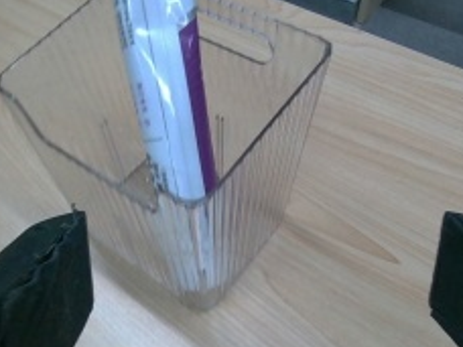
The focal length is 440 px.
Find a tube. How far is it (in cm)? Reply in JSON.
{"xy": [163, 94], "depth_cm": 19.3}
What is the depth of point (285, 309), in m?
0.231
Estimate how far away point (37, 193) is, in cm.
27.8
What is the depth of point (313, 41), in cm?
17.6
